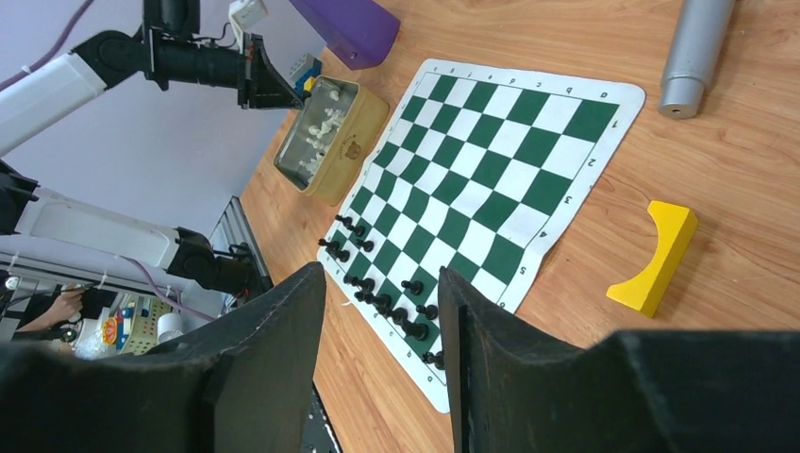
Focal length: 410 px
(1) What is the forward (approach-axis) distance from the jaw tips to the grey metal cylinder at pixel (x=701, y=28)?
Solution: Approx. 21.5 centimetres.
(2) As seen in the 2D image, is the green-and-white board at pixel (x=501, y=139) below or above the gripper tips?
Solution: Above.
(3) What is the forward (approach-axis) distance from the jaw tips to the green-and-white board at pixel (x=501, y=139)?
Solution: Approx. 26.3 centimetres.
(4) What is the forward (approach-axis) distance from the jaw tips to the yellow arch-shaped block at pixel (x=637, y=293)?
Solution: Approx. 5.5 centimetres.
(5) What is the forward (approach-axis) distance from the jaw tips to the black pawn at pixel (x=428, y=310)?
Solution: Approx. 11.7 centimetres.
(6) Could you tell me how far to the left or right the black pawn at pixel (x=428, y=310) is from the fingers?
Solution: 3.9 centimetres to the right.
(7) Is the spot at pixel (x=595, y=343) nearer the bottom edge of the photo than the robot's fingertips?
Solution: Yes.
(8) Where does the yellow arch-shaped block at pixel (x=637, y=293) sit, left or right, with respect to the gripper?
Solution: Right.
